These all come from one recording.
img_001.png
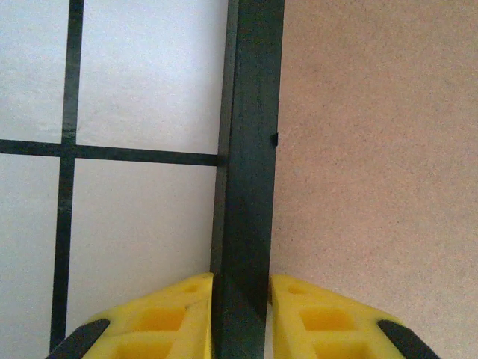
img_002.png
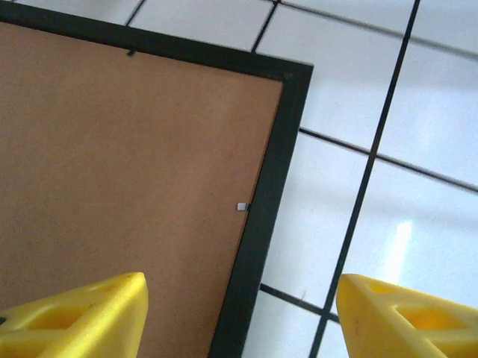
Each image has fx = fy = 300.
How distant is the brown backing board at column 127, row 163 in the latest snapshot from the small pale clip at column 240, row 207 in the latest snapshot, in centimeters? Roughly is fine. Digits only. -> 8
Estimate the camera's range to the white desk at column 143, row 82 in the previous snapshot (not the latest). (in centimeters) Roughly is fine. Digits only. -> 9
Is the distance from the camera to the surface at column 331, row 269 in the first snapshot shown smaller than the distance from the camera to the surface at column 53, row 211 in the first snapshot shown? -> no
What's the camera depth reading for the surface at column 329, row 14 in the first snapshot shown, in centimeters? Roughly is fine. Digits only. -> 11
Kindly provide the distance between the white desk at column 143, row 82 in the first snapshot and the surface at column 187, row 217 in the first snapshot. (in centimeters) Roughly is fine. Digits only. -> 5
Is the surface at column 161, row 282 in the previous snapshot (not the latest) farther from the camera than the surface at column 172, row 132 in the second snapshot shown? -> no
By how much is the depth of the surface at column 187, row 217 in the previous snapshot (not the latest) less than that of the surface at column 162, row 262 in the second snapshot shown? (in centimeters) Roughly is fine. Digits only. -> 6
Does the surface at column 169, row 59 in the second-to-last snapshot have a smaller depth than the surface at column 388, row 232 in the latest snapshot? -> yes
